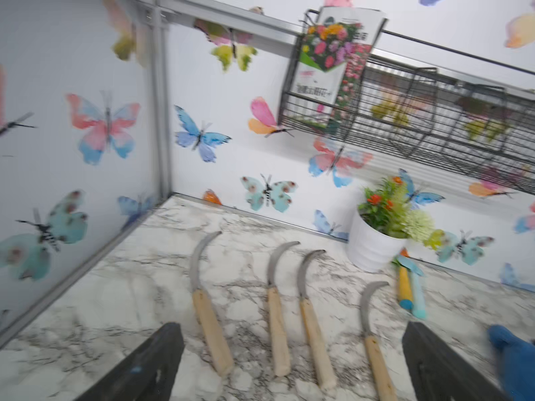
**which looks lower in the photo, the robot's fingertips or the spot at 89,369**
the spot at 89,369

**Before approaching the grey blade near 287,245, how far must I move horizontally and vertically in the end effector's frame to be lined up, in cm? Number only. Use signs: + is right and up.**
-0.4, -22.7

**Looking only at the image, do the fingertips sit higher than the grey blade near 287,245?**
no

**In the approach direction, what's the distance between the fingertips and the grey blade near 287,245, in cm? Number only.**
36.1

